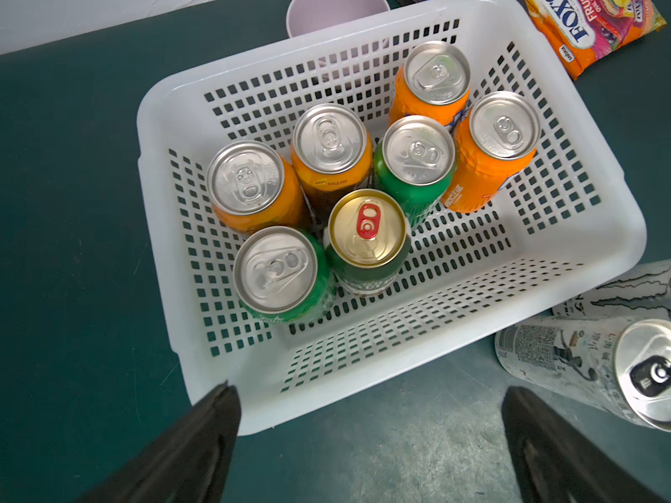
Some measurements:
Query: Relative to where the hand is now, is the orange Fanta can at (497, 135) left or right?
Result: right
Query: Relative to where the hand is now, is the white perforated plastic basket at (497, 263) left or right?
Result: right
Query: Relative to where the hand is now, is the silver-white can at (628, 365) left or right?
Result: right
Query: Relative to where the hand is now, is the tall silver can at (651, 290) left or right?
Result: right
Query: gripper pushed 180mm where it points... still short of the tall silver can at (651, 290)? Yes or no?
Result: no
Query: you need to point at the orange Fanta can at (497, 135) - up or down in your camera picture?
Result: up
